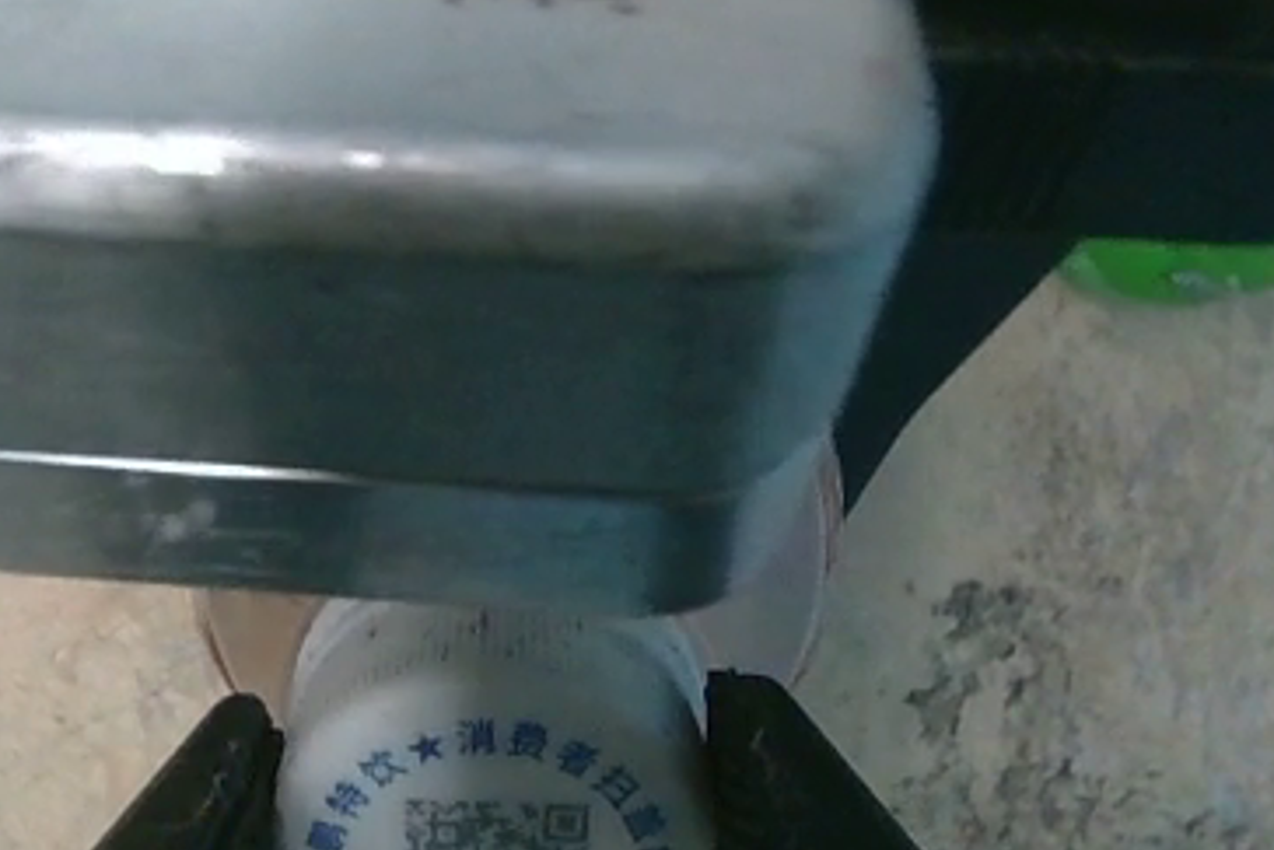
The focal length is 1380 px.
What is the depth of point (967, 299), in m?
0.117
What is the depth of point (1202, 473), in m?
0.405
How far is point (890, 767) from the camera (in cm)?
36.0
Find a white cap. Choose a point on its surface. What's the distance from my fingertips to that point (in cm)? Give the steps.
Where the fingertips would meet: pixel (501, 756), depth ~ 9.6 cm
White cap: pixel (491, 785), depth ~ 8.3 cm
Ahead = object depth - fingertip depth = 8.3 - 9.6 = -1.3 cm
Right of the fingertips ~ -0.1 cm
Down from the fingertips ~ -0.3 cm
Straight-line distance = sqrt(ahead**2 + right**2 + down**2) = sqrt((-1.3)**2 + (-0.1)**2 + (-0.3)**2) = 1.3 cm
